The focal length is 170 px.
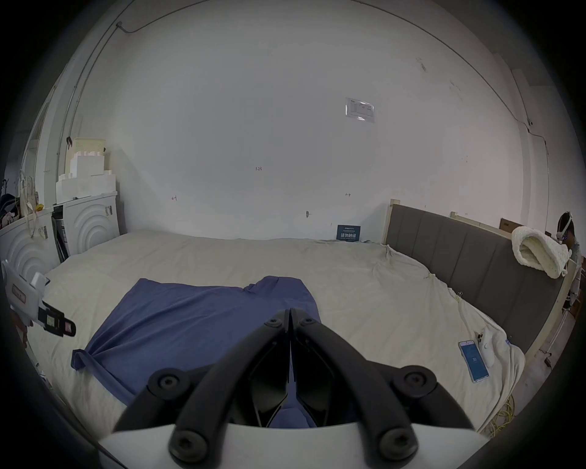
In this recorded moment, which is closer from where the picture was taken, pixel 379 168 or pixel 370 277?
pixel 370 277

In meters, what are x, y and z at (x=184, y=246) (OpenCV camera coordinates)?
(-0.639, 0.068, 0.896)

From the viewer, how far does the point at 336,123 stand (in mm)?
1000

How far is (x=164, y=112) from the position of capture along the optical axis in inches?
34.41

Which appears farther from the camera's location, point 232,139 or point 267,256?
point 232,139

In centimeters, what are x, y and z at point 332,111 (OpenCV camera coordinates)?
(26.6, -84.2, 97.4)

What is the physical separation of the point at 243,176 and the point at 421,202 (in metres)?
1.41

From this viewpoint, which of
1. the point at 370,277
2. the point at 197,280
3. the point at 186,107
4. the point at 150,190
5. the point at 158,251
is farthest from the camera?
the point at 150,190

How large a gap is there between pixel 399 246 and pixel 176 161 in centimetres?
162.8

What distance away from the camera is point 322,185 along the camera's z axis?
1118mm

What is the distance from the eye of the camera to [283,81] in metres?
0.89

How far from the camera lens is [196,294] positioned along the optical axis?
490 mm

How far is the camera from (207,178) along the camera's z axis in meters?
1.06

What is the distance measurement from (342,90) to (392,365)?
1484 mm

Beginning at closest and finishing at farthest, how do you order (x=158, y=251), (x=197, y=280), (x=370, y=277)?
(x=197, y=280) → (x=370, y=277) → (x=158, y=251)

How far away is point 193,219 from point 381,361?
131.5 cm

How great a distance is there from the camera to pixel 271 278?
57.4 cm

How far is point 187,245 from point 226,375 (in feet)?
3.50

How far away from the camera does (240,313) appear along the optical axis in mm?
448

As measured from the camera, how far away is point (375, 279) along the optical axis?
66.0cm

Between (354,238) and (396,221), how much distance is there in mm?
338

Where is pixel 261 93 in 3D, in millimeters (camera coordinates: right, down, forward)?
(-219, -964, 912)

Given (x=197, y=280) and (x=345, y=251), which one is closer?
(x=197, y=280)
